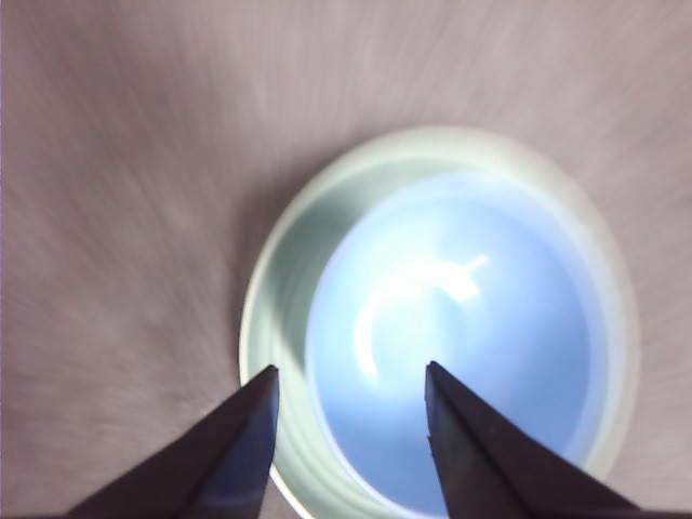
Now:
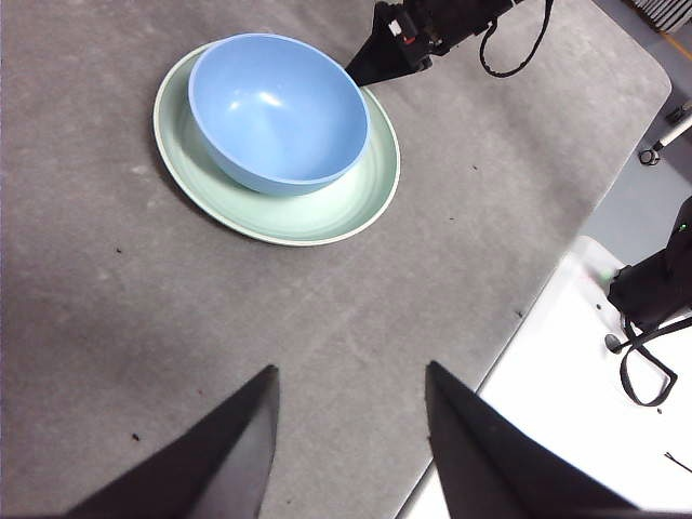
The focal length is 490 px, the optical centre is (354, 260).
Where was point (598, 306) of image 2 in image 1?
out of view
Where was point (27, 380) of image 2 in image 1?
out of view
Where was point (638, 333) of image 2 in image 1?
out of view
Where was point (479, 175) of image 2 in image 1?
out of view
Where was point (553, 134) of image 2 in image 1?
out of view
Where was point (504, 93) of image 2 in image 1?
out of view
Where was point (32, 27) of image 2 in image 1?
[81, 134]
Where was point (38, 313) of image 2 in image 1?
out of view
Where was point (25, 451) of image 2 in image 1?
out of view
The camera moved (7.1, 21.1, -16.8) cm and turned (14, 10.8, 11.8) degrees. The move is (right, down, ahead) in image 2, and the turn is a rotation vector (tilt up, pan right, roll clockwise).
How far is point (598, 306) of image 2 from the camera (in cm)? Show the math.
Same point in image 1: out of view, so can't triangulate
Estimated depth ~ 48.8 cm
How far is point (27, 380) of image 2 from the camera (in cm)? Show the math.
Same point in image 1: out of view, so can't triangulate
Estimated depth ~ 27.9 cm
